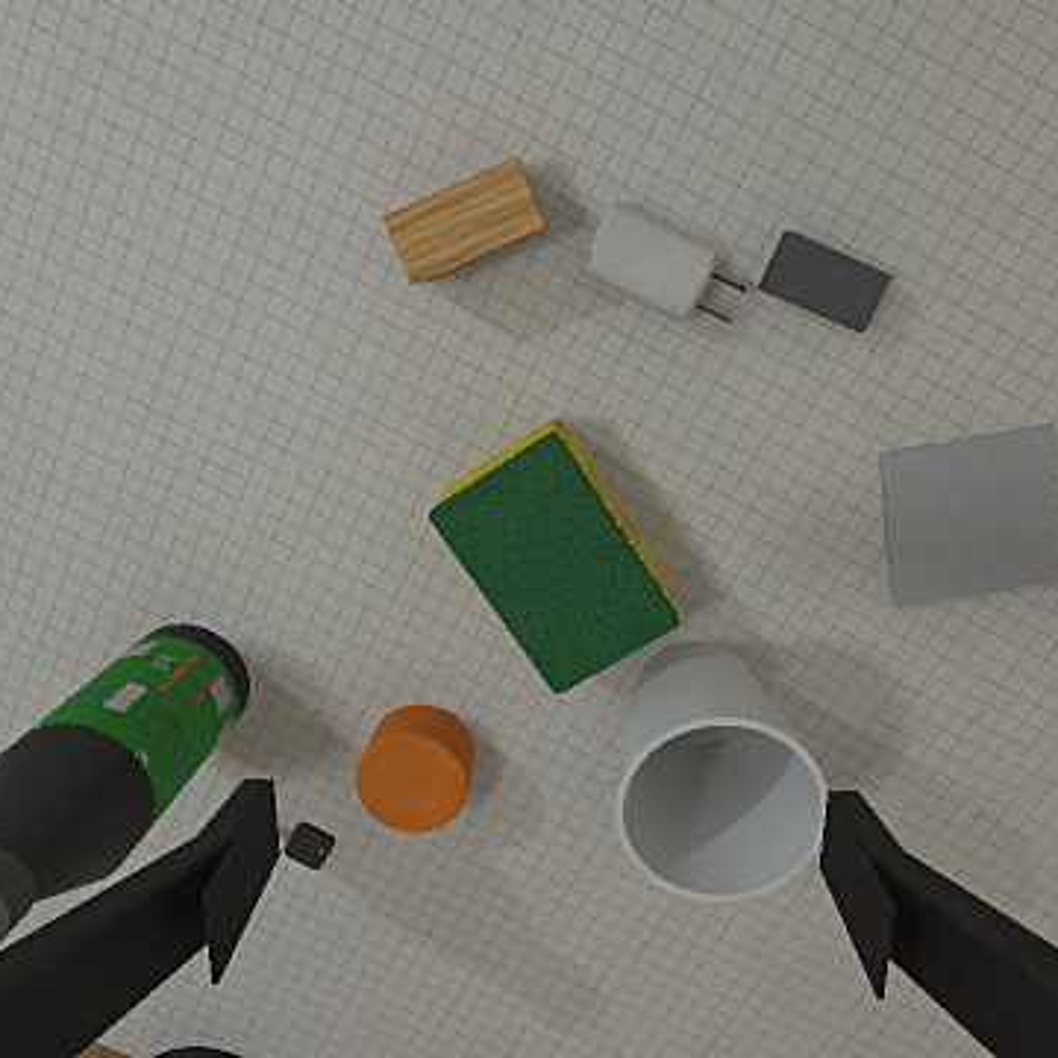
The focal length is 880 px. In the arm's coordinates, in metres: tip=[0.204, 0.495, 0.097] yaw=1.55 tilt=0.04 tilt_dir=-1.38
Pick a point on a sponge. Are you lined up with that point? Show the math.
Sponge: pixel (556, 556)
Where the gripper would land: (575, 520)
Gap right in the picture ≈ -0.007 m
Gap up in the picture ≈ -0.015 m
Picture right, in the arm's axes = (cos(yaw), sin(yaw)) = (cos(1.55), sin(1.55)) = (0.021, 1.000)
Picture up, in the arm's axes = (-sin(yaw), cos(yaw)) = (-1.000, 0.021)
Move = gap right × picture right + gap up × picture up = -0.007 × (0.021, 1.000) + (-0.015) × (-1.000, 0.021) = (0.015, -0.007) m
New position = tip + move = (0.204, 0.495) + (0.015, -0.007) = (0.219, 0.488) m
Length of the move = √(0.015² + (-0.007)²) = 0.017 m
Lined up (within 0.02 m)? 0.017 < 0.02, so yes
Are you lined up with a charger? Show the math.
Charger: pixel (650, 263)
Where the gripper would land: (575, 520)
Gap right in the picture ≈ 0.025 m
Gap up in the picture ≈ 0.096 m
Picture right, in the arm's axes = (cos(yaw), sin(yaw)) = (cos(1.55), sin(1.55)) = (0.021, 1.000)
Picture up, in the arm's axes = (-sin(yaw), cos(yaw)) = (-1.000, 0.021)
Move = gap right × picture right + gap up × picture up = 0.025 × (0.021, 1.000) + 0.096 × (-1.000, 0.021) = (-0.095, 0.027) m
New position = tip + move = (0.204, 0.495) + (-0.095, 0.027) = (0.109, 0.522) m
Length of the move = √((-0.095)² + 0.027²) = 0.099 m
Lined up (within 0.02 m)? 0.099 ≥ 0.02, so no
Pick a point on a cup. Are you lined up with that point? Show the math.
Cup: pixel (715, 780)
Where the gripper would land: (575, 520)
Gap right in the picture ≈ 0.063 m
Gap up in the picture ≈ -0.118 m
Picture right, in the arm's axes = (cos(yaw), sin(yaw)) = (cos(1.55), sin(1.55)) = (0.021, 1.000)
Picture up, in the arm's axes = (-sin(yaw), cos(yaw)) = (-1.000, 0.021)
Move = gap right × picture right + gap up × picture up = 0.063 × (0.021, 1.000) + (-0.118) × (-1.000, 0.021) = (0.119, 0.061) m
New position = tip + move = (0.204, 0.495) + (0.119, 0.061) = (0.323, 0.556) m
Length of the move = √(0.119² + 0.061²) = 0.134 m
Lined up (within 0.02 m)? 0.134 ≥ 0.02, so no
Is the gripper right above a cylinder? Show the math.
Cylinder: pixel (415, 768)
Where the gripper would land: (575, 520)
Gap right in the picture ≈ -0.068 m
Gap up in the picture ≈ -0.119 m
Picture right, in the arm's axes = (cos(yaw), sin(yaw)) = (cos(1.55), sin(1.55)) = (0.021, 1.000)
Picture up, in the arm's axes = (-sin(yaw), cos(yaw)) = (-1.000, 0.021)
Move = gap right × picture right + gap up × picture up = -0.068 × (0.021, 1.000) + (-0.119) × (-1.000, 0.021) = (0.118, -0.070) m
New position = tip + move = (0.204, 0.495) + (0.118, -0.070) = (0.322, 0.425) m
Length of the move = √(0.118² + (-0.070)²) = 0.137 m
Lined up (within 0.02 m)? 0.137 ≥ 0.02, so no
